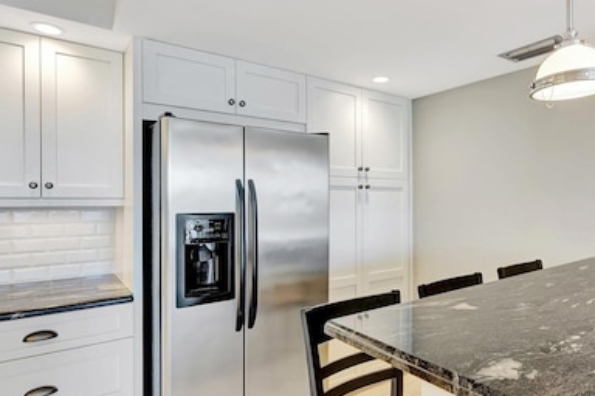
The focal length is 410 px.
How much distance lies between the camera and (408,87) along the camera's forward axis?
10.0 feet

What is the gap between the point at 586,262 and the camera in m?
1.92

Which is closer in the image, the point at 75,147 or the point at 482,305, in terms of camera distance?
the point at 482,305

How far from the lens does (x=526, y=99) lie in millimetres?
2604

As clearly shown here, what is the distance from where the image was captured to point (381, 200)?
3223 millimetres

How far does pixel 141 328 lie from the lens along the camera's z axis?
2143 mm

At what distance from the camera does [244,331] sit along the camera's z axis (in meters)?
2.11

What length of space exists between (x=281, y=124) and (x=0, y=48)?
145cm

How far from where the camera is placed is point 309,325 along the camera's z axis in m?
1.27

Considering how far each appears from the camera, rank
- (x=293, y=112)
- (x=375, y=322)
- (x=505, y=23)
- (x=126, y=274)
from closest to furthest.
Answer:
(x=375, y=322) → (x=505, y=23) → (x=126, y=274) → (x=293, y=112)

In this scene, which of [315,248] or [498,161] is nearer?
[315,248]

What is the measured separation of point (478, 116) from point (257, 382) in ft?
7.65

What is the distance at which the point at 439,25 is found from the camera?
77.0 inches

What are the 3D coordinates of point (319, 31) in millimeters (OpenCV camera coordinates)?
(125, -859, 2084)

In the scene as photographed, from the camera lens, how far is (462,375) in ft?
2.39

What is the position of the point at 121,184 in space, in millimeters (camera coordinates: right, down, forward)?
(-946, -74, 2331)

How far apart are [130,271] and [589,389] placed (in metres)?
2.03

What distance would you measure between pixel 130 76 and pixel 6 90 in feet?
1.79

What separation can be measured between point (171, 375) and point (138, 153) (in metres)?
1.10

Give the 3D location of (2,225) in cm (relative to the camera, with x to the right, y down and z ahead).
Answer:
(-154, 14, 231)

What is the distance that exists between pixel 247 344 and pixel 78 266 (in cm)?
112

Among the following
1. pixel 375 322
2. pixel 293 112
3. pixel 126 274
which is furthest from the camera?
pixel 293 112

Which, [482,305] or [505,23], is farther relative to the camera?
[505,23]
